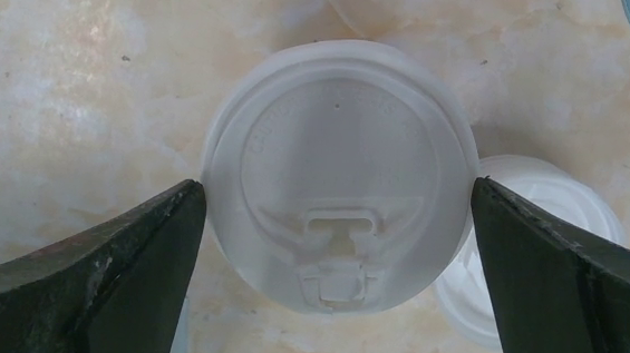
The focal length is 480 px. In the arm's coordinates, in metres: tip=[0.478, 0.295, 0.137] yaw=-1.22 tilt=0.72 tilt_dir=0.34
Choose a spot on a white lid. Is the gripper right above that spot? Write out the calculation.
White lid: pixel (341, 156)
Going straight down, the gripper lands at: (337, 187)
Gap right in the image: about 0.002 m
Gap up in the image: about 0.011 m
Image right, in the arm's axes = (cos(yaw), sin(yaw)) = (cos(-1.22), sin(-1.22)) = (0.344, -0.939)
Image up, in the arm's axes = (-sin(yaw), cos(yaw)) = (0.939, 0.344)
Move = gap right * image right + gap up * image up = 0.002 * (0.344, -0.939) + 0.011 * (0.939, 0.344) = (0.011, 0.002) m
Goal = tip + move = (0.478, 0.295) + (0.011, 0.002) = (0.489, 0.297) m
Distance to move = sqrt(0.011^2 + 0.002^2) = 0.011 m
Lined up (within 0.02 m)? 0.011 < 0.02, so yes
